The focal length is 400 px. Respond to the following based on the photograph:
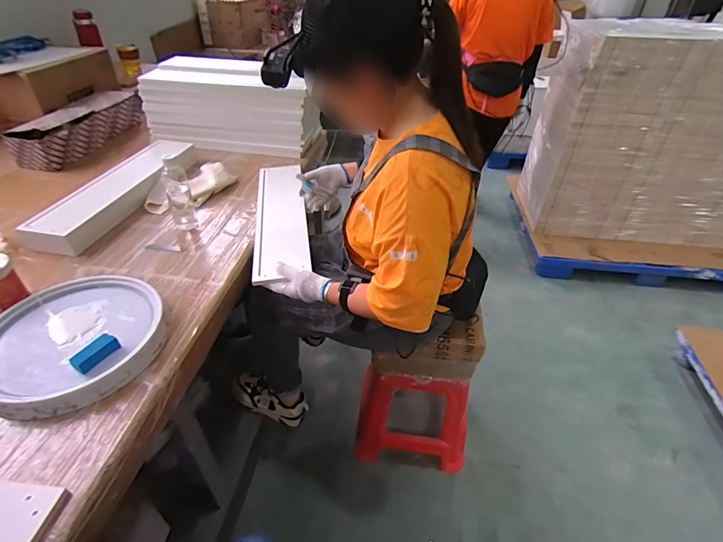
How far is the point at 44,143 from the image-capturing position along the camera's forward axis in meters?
1.062

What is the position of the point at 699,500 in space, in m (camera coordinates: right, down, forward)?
(1.099, 0.746, 1.287)

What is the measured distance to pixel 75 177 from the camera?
127.0 cm

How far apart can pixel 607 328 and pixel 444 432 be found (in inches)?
47.30

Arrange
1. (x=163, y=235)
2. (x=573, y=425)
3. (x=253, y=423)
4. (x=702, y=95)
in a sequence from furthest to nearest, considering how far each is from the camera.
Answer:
(x=702, y=95) > (x=573, y=425) > (x=253, y=423) > (x=163, y=235)

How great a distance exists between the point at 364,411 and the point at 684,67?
201.1 cm

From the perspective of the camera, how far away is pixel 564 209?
2213 mm

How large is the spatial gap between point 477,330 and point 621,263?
160.1 cm

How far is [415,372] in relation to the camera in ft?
3.672

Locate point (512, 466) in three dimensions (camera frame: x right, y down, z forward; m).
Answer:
(0.511, 0.664, 1.343)

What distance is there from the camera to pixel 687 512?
126.4 centimetres

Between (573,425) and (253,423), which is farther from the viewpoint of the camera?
(573,425)

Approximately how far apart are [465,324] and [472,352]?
0.242 feet

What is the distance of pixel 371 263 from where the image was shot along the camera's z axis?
0.863 metres

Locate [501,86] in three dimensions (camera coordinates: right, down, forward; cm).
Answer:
(70.0, -92.5, 198.0)

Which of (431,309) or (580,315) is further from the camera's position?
(580,315)

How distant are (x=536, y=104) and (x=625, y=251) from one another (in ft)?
3.356

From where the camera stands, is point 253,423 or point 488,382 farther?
point 488,382

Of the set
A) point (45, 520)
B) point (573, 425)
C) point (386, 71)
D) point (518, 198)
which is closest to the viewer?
point (45, 520)

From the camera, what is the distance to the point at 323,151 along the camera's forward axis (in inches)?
59.99

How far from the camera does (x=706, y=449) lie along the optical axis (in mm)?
1406

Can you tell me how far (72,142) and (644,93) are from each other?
2290 mm

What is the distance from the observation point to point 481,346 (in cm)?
102.9
